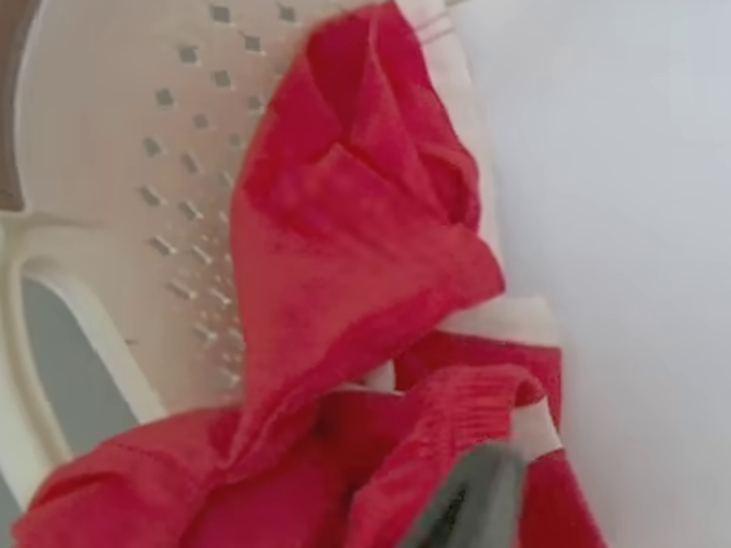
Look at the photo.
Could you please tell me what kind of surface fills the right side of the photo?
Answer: A plain, pale white surface
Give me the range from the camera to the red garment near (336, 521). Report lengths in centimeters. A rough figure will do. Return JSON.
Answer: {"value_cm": 21}
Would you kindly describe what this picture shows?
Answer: A crumpled red cloth with white edging lies against a pale plastic basket with small holes and a handle opening, with a dark gripper tip at the bottom edge.
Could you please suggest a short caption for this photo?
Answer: Red fabric by a perforated basket
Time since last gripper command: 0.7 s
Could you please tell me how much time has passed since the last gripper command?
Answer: It has been 0.7 s since the last gripper command.
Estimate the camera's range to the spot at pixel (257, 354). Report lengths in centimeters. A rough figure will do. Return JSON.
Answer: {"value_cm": 23}
